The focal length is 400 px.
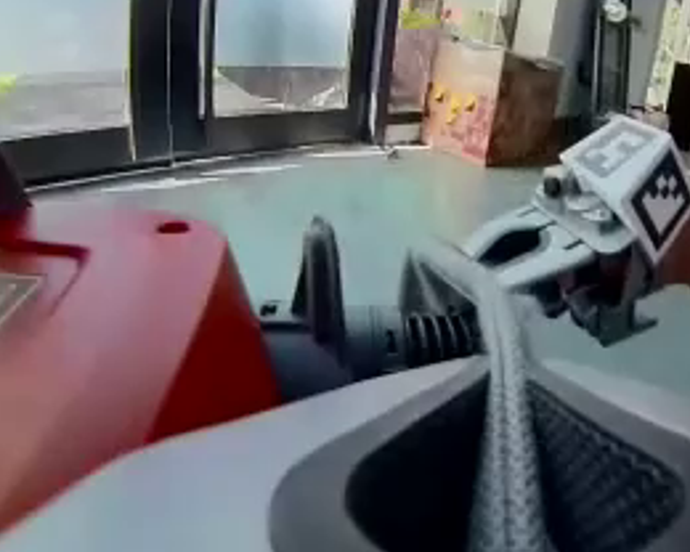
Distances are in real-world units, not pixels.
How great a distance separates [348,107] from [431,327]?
1578mm

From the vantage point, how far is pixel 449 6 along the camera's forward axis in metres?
1.596

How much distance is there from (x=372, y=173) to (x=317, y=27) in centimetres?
60.0

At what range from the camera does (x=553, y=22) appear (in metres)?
1.586

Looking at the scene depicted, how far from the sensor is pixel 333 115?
1565mm

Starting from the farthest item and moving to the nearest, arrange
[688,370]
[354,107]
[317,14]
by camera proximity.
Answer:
[354,107] > [317,14] > [688,370]

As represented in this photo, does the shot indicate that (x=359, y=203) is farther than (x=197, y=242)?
Yes

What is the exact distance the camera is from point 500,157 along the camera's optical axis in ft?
5.019

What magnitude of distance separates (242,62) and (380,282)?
96.3 cm

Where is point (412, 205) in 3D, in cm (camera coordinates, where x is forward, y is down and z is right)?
(115.0, -20.1, 18.9)

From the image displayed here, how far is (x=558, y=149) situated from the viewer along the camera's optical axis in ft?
5.725

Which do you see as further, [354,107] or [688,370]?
[354,107]

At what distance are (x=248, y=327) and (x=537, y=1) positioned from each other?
228.5 cm

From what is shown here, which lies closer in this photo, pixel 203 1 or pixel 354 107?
pixel 203 1

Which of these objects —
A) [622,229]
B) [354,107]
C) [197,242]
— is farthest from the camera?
[354,107]

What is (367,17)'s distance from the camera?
1.398 metres

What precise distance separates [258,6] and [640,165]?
4.585 ft

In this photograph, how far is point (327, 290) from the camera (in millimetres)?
141

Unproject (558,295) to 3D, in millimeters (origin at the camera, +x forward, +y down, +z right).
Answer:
(242, 18, 137)

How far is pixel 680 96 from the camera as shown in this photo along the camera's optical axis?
102.14 inches

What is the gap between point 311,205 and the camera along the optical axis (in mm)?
1137

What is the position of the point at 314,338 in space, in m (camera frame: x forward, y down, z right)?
(0.150, 0.022, -0.011)

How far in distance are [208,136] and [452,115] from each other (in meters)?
0.945
